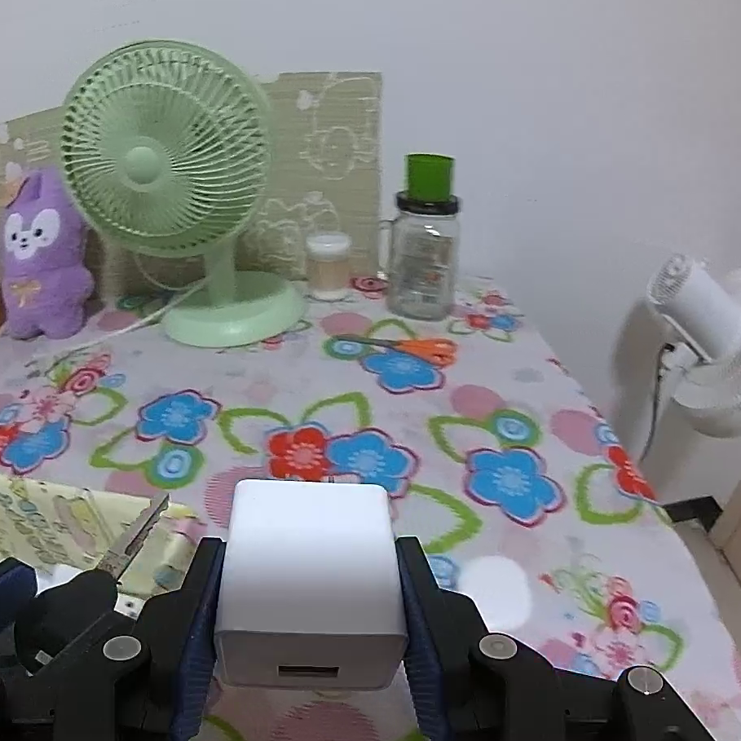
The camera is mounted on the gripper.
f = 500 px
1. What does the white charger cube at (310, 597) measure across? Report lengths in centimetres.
3.8 cm
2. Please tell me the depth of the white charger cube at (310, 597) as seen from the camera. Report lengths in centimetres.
9.8 cm
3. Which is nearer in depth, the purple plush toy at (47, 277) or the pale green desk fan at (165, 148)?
The pale green desk fan
